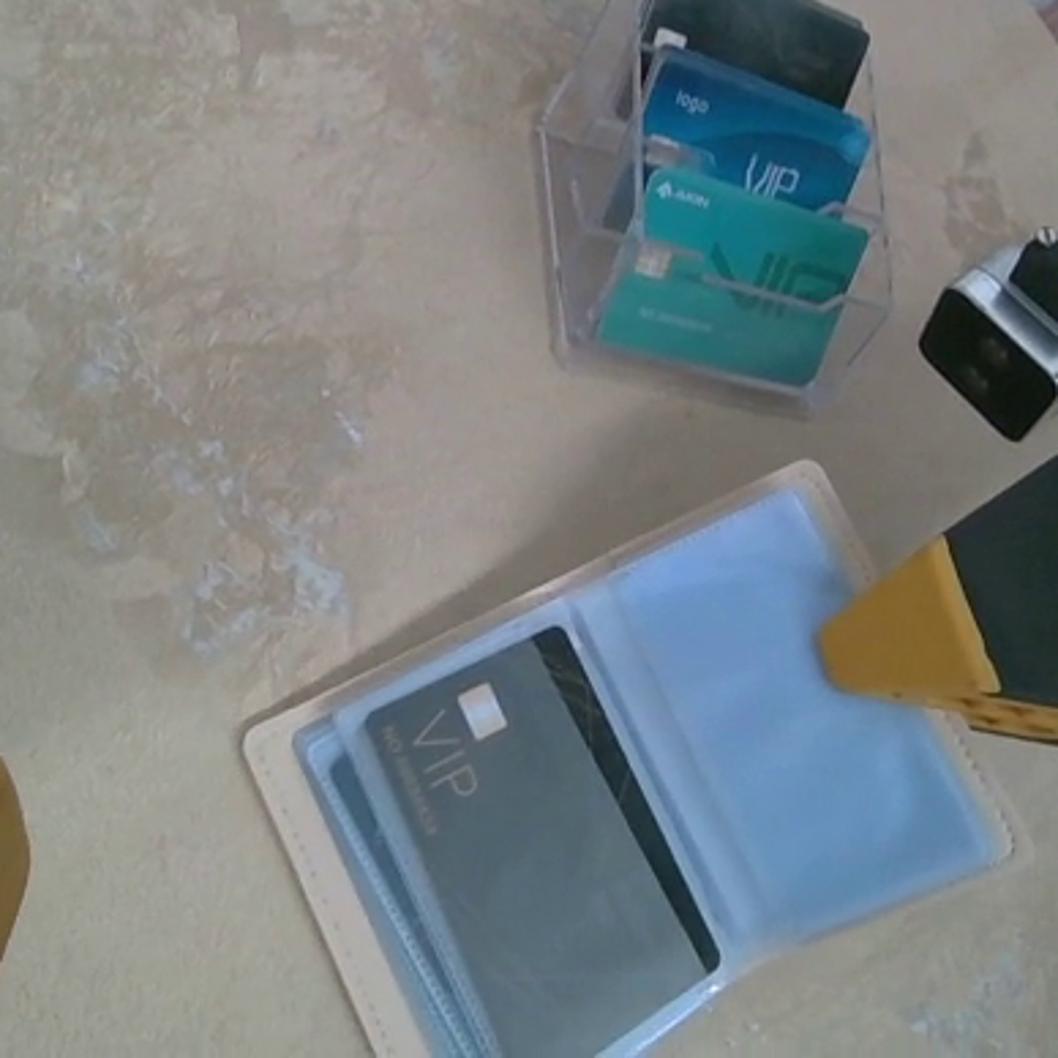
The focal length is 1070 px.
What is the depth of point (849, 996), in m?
0.281
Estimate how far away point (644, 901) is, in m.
0.253
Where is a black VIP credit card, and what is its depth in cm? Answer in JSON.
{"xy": [579, 933], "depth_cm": 24.5}
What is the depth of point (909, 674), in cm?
23.5
